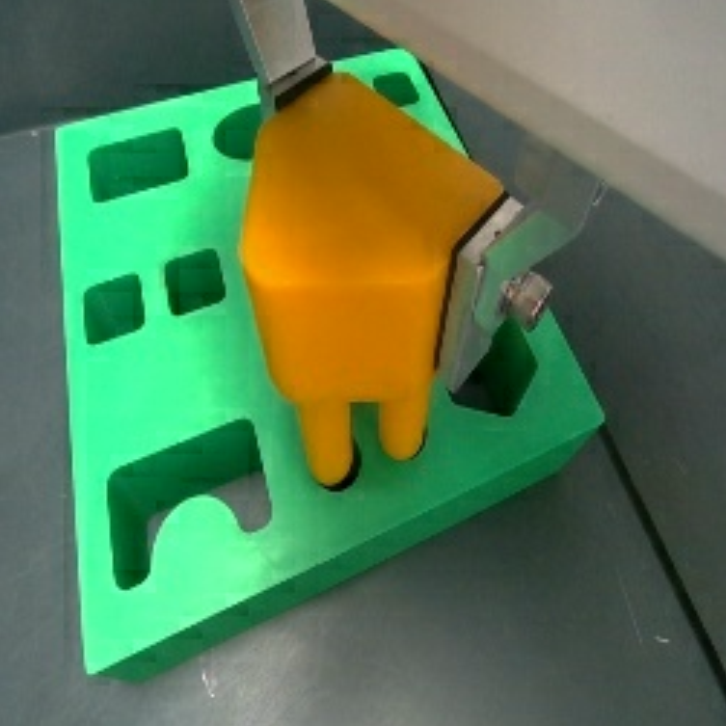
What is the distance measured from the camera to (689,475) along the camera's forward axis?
0.230 meters

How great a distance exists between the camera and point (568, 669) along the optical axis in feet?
0.706

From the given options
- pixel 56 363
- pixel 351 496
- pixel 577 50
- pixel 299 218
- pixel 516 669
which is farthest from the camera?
pixel 56 363

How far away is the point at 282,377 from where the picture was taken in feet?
0.440

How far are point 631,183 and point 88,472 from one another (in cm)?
20.0

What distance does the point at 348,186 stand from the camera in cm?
12.4

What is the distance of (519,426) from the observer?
0.681ft

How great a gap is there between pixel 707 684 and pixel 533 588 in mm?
85

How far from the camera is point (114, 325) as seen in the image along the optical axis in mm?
238

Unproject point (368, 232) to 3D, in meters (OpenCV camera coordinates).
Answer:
(0.001, -0.025, 0.115)

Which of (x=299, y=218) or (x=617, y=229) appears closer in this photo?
(x=299, y=218)

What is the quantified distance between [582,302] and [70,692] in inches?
12.09

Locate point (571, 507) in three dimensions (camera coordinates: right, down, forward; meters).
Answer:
(0.113, 0.059, 0.246)

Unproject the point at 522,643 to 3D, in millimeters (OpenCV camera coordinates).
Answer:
(77, 102, 218)

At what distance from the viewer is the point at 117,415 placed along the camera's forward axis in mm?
194

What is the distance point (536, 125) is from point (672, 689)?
238 millimetres

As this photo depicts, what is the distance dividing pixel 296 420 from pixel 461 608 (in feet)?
0.354

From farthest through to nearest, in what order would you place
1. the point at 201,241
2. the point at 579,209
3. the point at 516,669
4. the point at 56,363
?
the point at 56,363, the point at 201,241, the point at 516,669, the point at 579,209

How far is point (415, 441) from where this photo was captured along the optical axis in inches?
7.24

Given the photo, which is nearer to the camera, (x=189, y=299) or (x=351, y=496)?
(x=351, y=496)

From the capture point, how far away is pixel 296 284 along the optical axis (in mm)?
111

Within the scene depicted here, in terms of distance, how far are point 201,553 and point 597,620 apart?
0.191m

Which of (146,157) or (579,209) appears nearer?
(579,209)
